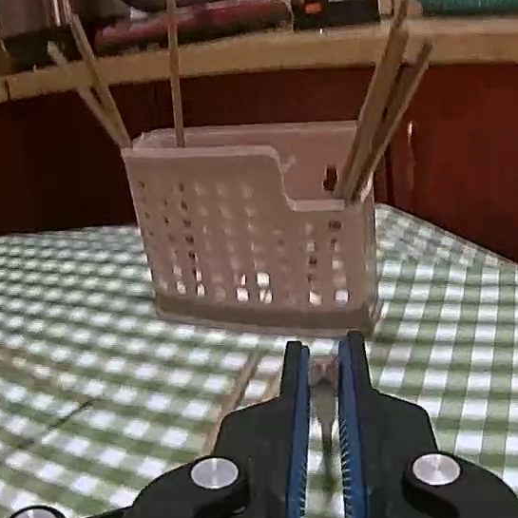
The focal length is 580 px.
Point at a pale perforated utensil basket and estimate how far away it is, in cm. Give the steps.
Position in the image: (244, 236)
Opposite edges: (246, 126), (253, 327)
Size in pixels = sqrt((253 - 246)^2 + (327 - 126)^2) = 201 px
Actual size: about 15.6 cm
Depth = focal length * actual size / size in pixels = 580 * 15.6 / 201 = 45.0 cm
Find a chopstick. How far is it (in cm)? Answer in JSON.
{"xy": [408, 86], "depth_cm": 32.0}
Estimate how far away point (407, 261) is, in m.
0.525
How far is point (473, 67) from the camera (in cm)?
69.5
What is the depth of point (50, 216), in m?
1.075
